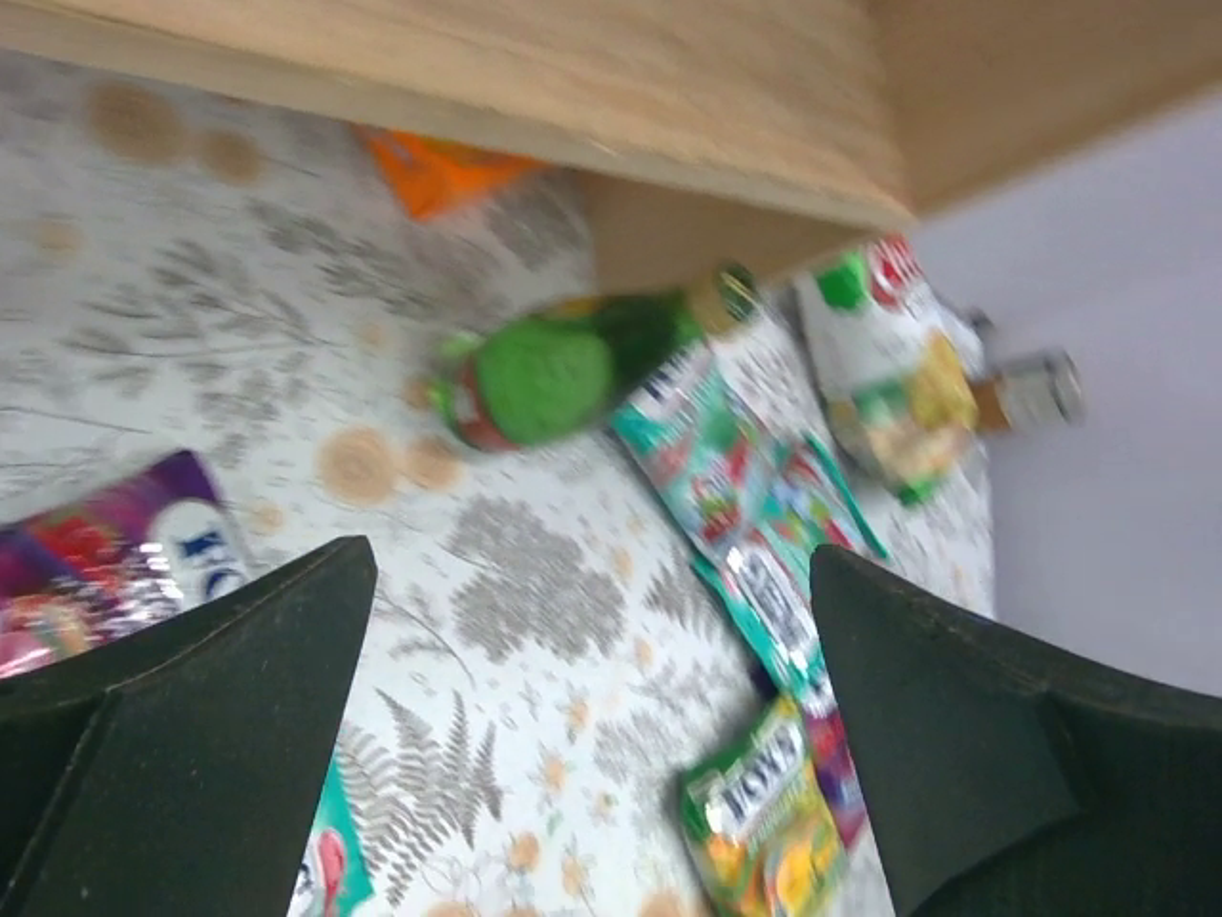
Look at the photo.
Query: Using the purple candy bag at (x=107, y=564) as the origin, is the green bottle up or down along the image's vertical axis?
Result: up
Query: To bring the purple candy bag at (x=107, y=564) to the green bottle, is the motion to the right or to the left in the image?
Result: right
Query: To put the green bottle where the teal candy bag at (x=760, y=574) is, should it go right or left in the photo?
Result: right
Query: Which way, closer to the camera or farther from it, must the purple candy bag at (x=107, y=564) be carried to arrive at the teal candy bag at (x=760, y=574)?
Result: farther
Query: is the green bottle less than 9 cm across
Result: yes
Query: On the screen, to get to the teal candy bag at (x=760, y=574), which vertical direction does the green bottle need to take?
Result: down
